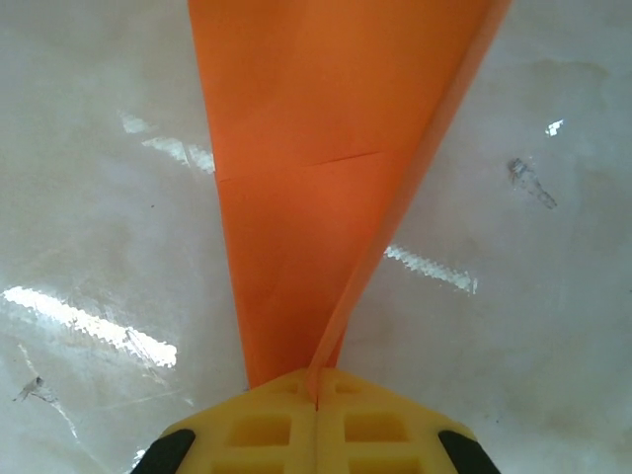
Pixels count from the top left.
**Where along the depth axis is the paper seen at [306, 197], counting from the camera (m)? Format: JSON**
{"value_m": 0.088}

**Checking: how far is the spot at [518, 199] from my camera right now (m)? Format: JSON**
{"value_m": 0.091}

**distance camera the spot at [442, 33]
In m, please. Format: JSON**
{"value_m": 0.086}

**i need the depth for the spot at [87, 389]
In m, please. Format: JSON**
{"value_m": 0.089}

